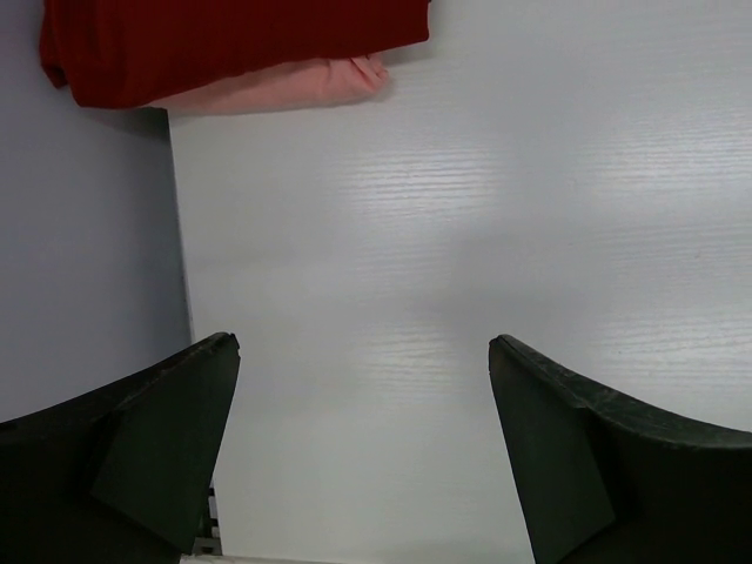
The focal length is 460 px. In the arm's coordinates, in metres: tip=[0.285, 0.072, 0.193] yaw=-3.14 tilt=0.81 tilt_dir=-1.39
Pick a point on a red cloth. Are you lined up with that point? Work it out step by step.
Red cloth: at (126, 53)
Where the gripper would land if lowered straight down: (417, 286)
Offset right in the image ≈ -0.165 m
Offset up in the image ≈ 0.144 m
Image right, in the arm's axes = (cos(yaw), sin(yaw)) = (cos(-3.14), sin(-3.14)) = (-1.000, -0.002)
Image up, in the arm's axes = (-sin(yaw), cos(yaw)) = (0.002, -1.000)
Move = offset right * image right + offset up * image up = -0.165 * (-1.000, -0.002) + 0.144 * (0.002, -1.000) = (0.165, -0.144) m
New position = tip + move = (0.285, 0.072) + (0.165, -0.144) = (0.450, -0.072) m
Distance to move = sqrt(0.165^2 + (-0.144)^2) = 0.219 m
Lined up (within 0.02 m)? 0.219 >= 0.02, so no
